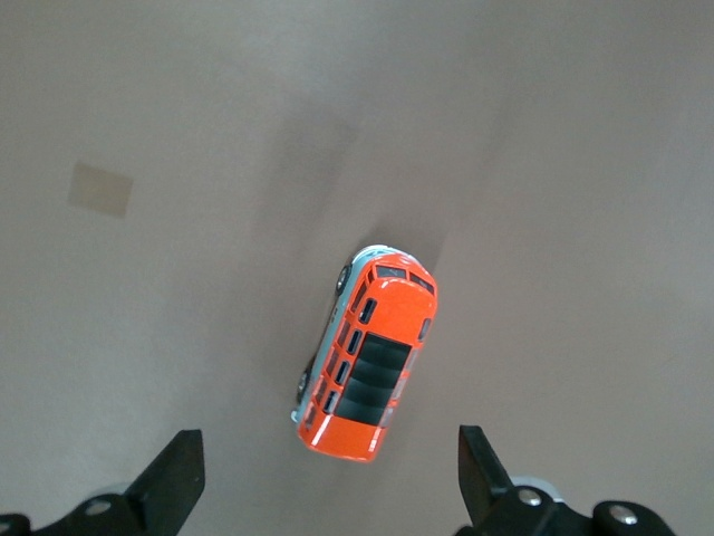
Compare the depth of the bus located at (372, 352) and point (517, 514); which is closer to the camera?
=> point (517, 514)
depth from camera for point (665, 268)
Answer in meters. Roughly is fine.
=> I'd estimate 0.32 meters.
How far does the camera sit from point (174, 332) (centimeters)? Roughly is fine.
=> Roughly 26 centimeters.
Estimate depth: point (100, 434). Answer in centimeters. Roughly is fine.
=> Depth: 27 centimeters.
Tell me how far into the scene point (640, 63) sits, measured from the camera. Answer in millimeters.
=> Maybe 287 millimeters.
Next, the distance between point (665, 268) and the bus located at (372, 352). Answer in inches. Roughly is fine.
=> It comes to 10 inches.
